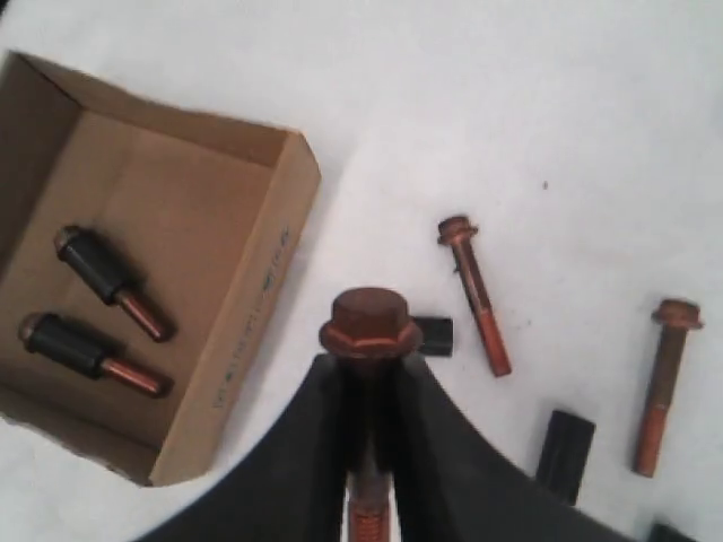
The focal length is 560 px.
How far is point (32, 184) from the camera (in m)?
0.30
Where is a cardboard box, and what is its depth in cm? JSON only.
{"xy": [201, 197], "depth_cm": 30.3}
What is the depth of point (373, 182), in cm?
29.7
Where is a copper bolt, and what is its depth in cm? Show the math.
Pixel: (455, 230)
Endpoints: (453, 217), (490, 367)
Size in the image = sqrt((490 - 453)^2 + (367 - 217)^2) = 154 px
Real size ≈ 7.3 cm
Distance = focal length * real size / size in the image = 560 * 7.3 / 154 = 26.5 cm
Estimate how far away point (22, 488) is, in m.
0.27
